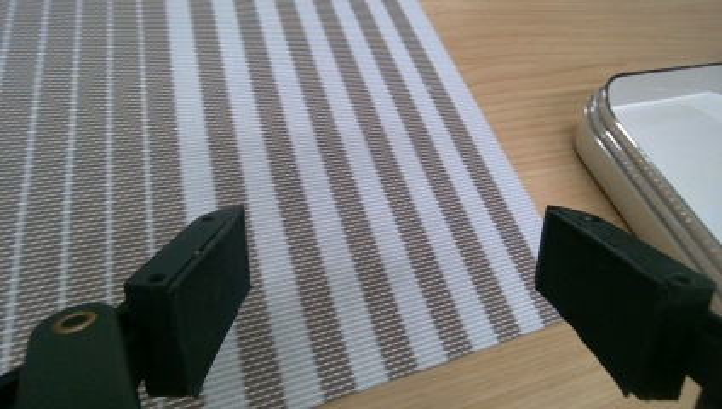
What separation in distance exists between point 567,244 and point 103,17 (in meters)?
0.214

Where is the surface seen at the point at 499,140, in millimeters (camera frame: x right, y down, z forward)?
(72, -34, 193)

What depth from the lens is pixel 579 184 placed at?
190mm

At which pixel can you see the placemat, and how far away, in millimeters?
[281,171], 153 millimeters

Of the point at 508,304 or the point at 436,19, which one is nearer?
the point at 508,304

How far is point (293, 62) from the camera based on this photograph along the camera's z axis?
187 millimetres

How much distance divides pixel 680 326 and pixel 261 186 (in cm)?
13.0

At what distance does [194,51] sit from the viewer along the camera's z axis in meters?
0.175

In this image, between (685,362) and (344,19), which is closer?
(685,362)

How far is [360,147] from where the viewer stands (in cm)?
16.9

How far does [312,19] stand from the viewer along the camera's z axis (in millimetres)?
207

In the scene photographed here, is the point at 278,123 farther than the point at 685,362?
Yes

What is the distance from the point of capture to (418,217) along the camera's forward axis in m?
0.157

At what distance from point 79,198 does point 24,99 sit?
52 millimetres

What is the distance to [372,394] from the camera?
0.120 meters

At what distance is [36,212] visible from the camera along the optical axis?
0.124 metres

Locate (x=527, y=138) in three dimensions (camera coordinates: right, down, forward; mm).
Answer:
(89, -36, 199)

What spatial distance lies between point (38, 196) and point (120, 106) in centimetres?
4.7
